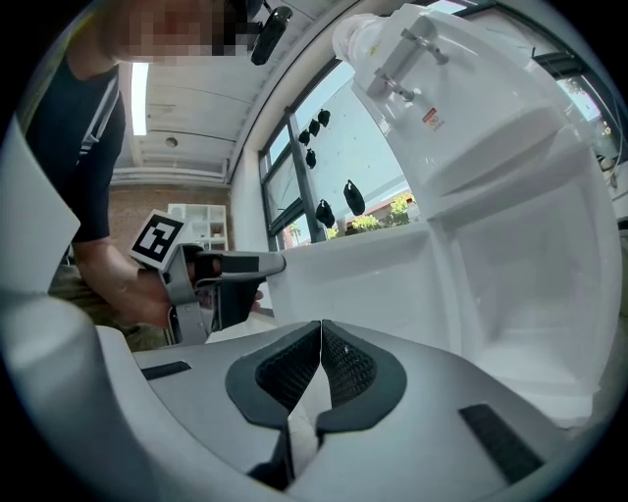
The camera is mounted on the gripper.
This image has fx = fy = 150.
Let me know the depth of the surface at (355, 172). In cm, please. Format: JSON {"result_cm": 103.1}
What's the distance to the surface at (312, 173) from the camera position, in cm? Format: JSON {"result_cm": 136.6}
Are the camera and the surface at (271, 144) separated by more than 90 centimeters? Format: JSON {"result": true}
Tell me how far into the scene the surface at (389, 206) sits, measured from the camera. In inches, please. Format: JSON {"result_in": 34.6}
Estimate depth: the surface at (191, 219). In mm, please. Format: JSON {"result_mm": 2094}
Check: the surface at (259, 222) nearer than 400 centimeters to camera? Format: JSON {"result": true}
